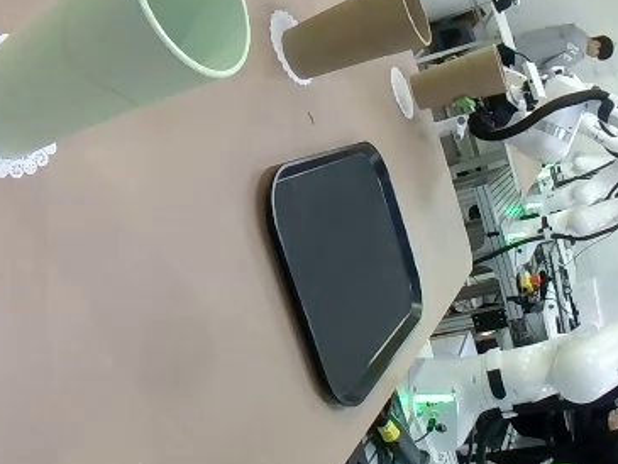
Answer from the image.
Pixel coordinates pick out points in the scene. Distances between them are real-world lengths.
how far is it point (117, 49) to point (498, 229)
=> The distance separating point (117, 49) and point (498, 229) is roughly 253.1cm.
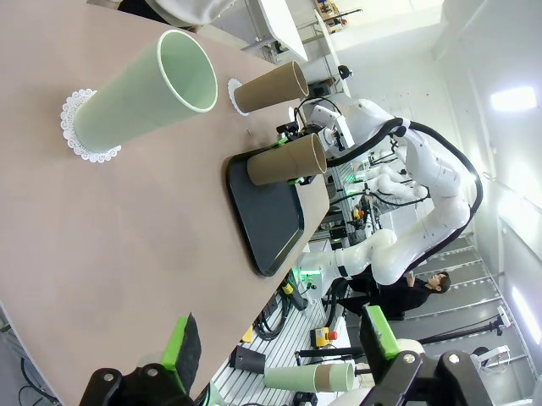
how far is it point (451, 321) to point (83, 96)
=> The distance separating point (451, 321) and point (83, 96) is roughly 421.7cm.
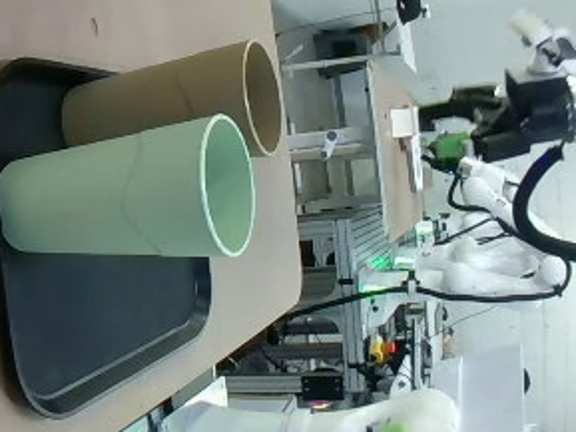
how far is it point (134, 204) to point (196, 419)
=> The distance separating point (134, 204) and point (196, 419) is roughly 71.4cm.
